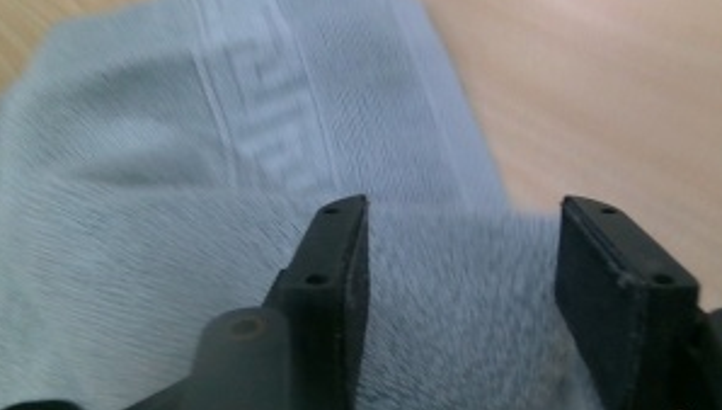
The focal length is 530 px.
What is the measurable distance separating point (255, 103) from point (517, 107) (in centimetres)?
10.7

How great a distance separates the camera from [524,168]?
17.1cm

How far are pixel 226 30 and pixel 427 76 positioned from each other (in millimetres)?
106

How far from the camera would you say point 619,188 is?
15.5 cm

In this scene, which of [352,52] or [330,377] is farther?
[352,52]

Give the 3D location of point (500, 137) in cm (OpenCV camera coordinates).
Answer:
(4.9, -2.4, 18.0)

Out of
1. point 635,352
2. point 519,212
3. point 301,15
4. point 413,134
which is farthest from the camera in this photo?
point 301,15

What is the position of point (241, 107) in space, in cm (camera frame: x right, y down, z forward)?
(-4.9, -4.0, 22.4)

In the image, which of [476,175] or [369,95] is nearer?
[476,175]

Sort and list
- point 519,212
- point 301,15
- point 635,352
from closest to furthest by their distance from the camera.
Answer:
point 635,352 < point 519,212 < point 301,15

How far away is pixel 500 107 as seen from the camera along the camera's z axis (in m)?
0.186

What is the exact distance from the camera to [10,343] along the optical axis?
0.661 ft

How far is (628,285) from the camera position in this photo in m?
0.070

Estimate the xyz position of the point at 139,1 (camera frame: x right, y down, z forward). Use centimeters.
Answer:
(-12.1, -11.2, 30.4)

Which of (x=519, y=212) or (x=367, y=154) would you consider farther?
(x=367, y=154)

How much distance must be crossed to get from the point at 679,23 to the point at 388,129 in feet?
0.368

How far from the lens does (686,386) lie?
6.8 cm

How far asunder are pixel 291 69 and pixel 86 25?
138 millimetres

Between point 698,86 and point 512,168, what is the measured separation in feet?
0.222

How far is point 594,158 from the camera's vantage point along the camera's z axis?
16.3 centimetres

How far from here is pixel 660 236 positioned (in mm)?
144

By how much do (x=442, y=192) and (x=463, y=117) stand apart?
0.107 ft

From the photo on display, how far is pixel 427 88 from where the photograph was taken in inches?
7.96
